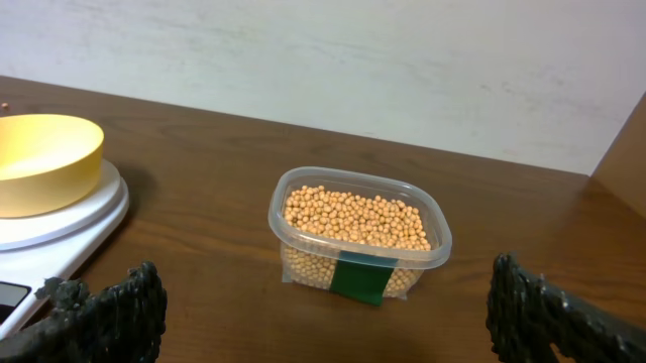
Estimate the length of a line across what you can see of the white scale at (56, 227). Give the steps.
Actual span ≈ 6.0 cm
Edges: (21, 218), (75, 270)
Span in pixels = sqrt((75 - 21)^2 + (270 - 218)^2) = 75 px
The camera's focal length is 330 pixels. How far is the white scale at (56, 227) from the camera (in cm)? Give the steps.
Depth = focal length * actual span / span in pixels = 330 * 6.0 / 75 = 26.4 cm
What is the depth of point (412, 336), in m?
0.273
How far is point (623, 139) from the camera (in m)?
0.609
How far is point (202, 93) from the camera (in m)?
0.586
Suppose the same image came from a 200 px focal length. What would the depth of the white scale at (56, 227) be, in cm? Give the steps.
Depth = focal length * actual span / span in pixels = 200 * 6.0 / 75 = 16.0 cm
